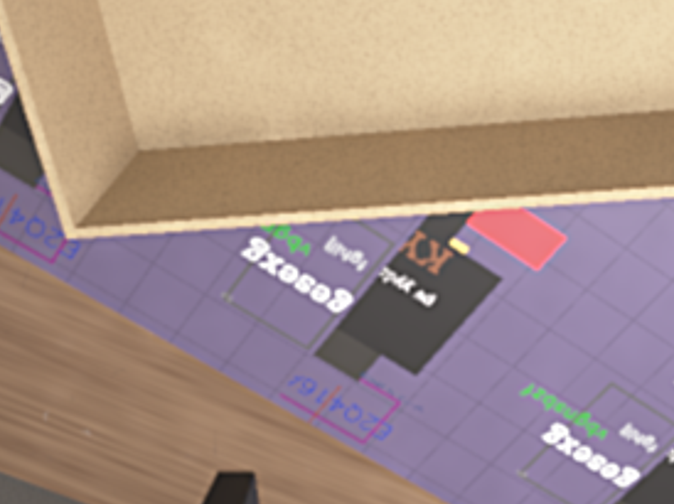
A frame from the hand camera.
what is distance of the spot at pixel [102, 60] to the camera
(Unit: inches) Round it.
Around 18 in.
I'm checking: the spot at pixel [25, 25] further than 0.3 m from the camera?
Yes.
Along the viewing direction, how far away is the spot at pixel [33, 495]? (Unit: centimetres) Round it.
199 cm, roughly.
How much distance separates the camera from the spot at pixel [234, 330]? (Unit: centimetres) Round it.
I'd say 53 cm.
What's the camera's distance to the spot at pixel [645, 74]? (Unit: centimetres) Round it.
42 cm or so.
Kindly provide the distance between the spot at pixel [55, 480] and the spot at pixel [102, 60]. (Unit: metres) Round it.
They're about 0.28 m apart.
